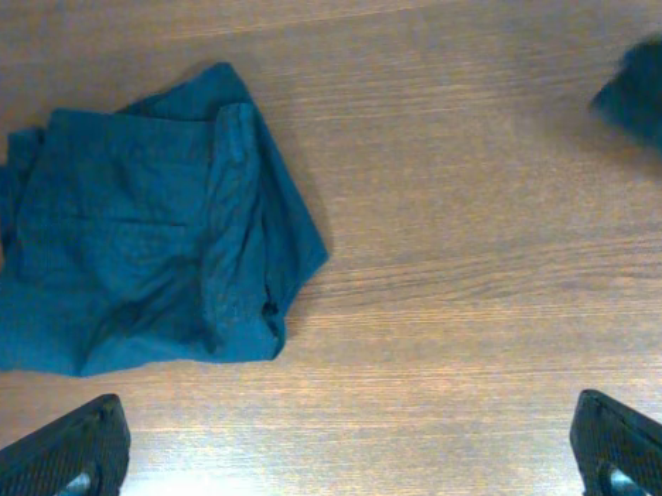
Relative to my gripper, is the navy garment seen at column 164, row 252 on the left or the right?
left
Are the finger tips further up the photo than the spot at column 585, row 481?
yes
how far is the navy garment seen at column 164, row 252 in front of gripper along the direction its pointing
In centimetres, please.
29.4 cm
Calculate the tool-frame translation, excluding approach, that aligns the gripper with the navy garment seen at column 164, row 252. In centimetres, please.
left by 16.7 cm and down by 10.4 cm
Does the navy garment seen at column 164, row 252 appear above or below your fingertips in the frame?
above
